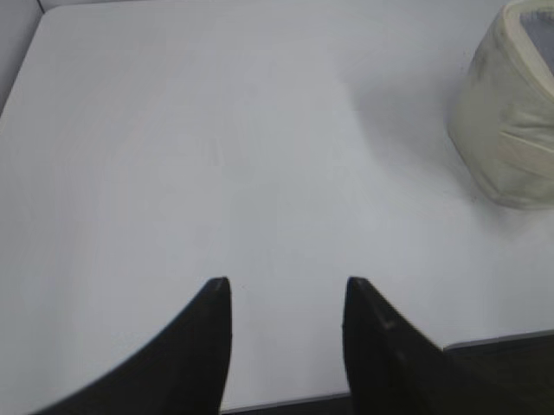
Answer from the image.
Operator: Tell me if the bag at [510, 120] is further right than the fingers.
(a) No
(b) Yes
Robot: b
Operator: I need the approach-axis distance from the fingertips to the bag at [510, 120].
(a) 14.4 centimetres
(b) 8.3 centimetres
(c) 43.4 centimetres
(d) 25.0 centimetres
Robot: d
